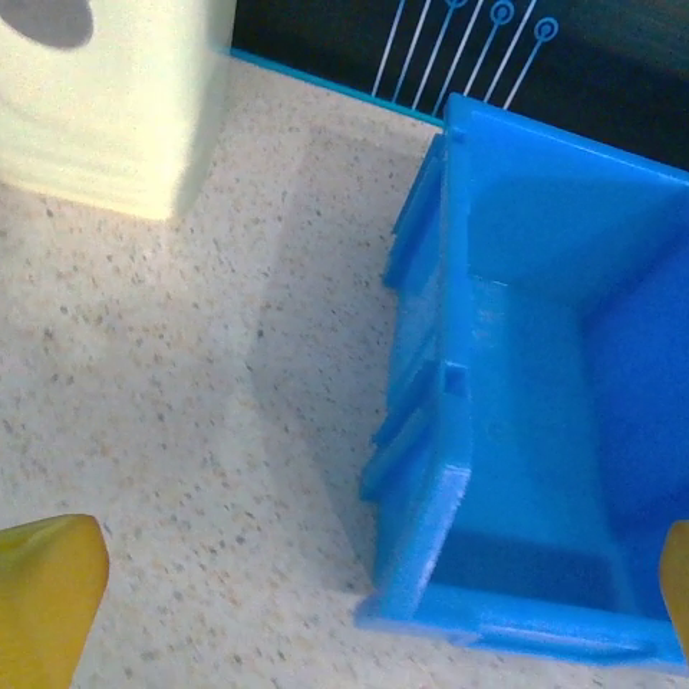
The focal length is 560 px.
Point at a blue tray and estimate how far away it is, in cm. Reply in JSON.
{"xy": [457, 359], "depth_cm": 19.2}
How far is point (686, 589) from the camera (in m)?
0.085
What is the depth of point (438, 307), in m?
0.206
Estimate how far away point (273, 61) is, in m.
0.480
